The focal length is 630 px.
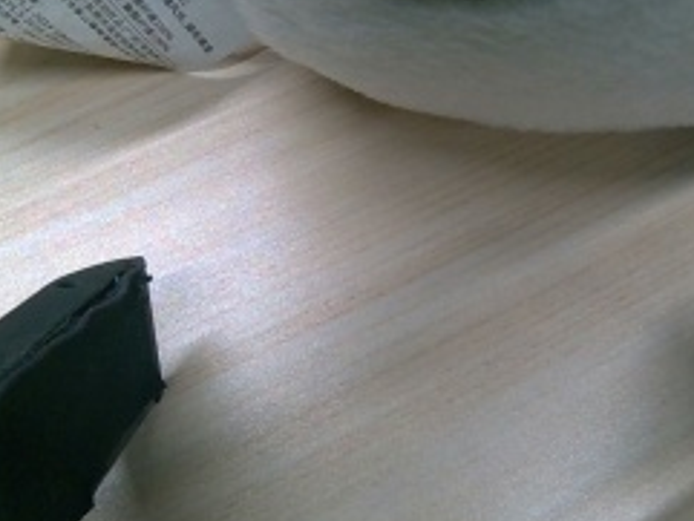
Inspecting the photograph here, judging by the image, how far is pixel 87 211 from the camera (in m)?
0.121

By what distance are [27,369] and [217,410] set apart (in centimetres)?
4.3

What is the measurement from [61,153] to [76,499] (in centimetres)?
7.7

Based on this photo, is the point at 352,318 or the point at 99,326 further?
the point at 352,318

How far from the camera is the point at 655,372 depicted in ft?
0.337

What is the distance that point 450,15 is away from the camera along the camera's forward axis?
2.57 inches

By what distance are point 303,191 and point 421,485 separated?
0.057m

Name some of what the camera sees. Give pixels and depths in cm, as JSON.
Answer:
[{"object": "tabletop", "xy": [424, 326], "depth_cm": 10.8}]

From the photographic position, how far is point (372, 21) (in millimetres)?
72

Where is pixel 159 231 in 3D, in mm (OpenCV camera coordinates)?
(-34, -5, 119)

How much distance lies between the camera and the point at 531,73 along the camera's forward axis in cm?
6.9

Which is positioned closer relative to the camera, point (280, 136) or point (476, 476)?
point (476, 476)

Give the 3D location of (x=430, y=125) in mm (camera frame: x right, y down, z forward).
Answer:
(17, -27, 125)

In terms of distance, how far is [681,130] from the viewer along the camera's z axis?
12.2cm

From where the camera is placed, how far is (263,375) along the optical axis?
0.107 meters

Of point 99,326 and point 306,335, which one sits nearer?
point 99,326

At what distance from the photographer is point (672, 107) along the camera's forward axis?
2.92 inches

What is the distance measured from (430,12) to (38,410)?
2.29 inches
